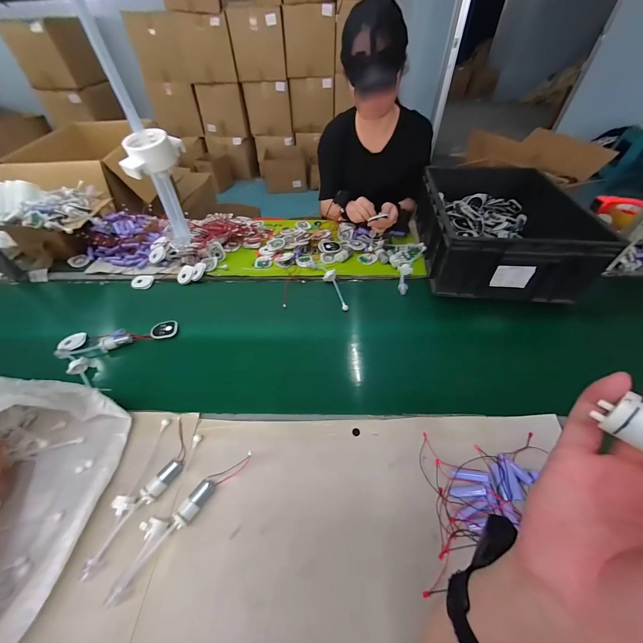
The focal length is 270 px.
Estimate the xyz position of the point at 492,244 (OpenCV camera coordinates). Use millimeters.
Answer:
(359, -162, 569)

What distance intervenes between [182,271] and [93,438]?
0.488 meters

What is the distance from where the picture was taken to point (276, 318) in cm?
69.0

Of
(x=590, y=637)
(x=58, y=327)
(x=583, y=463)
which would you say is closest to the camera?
(x=590, y=637)

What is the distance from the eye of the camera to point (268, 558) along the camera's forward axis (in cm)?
37.5

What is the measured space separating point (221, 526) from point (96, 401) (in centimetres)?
30.9

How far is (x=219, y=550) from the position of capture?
384mm

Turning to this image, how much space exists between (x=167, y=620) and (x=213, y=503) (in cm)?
12.8

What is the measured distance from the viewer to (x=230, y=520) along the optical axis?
0.403 m

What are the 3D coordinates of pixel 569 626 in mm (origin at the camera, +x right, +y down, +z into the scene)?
(131, 162, 144)

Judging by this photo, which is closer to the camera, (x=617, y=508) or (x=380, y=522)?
(x=617, y=508)

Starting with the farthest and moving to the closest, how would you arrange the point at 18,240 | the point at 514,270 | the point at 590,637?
the point at 18,240
the point at 514,270
the point at 590,637

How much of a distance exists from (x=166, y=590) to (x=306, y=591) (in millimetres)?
188

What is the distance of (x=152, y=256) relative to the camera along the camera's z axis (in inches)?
33.90

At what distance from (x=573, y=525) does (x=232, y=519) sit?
1.350ft

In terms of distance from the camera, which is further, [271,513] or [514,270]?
[514,270]

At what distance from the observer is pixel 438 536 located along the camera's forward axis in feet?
1.244

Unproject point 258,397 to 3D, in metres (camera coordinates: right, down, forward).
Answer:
(-0.148, 0.180, 0.642)

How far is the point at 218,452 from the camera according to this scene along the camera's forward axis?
0.465 metres

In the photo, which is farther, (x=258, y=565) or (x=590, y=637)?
(x=258, y=565)

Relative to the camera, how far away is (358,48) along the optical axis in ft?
2.429

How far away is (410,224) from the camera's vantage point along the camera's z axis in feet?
3.353

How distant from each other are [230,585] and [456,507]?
33.1 cm
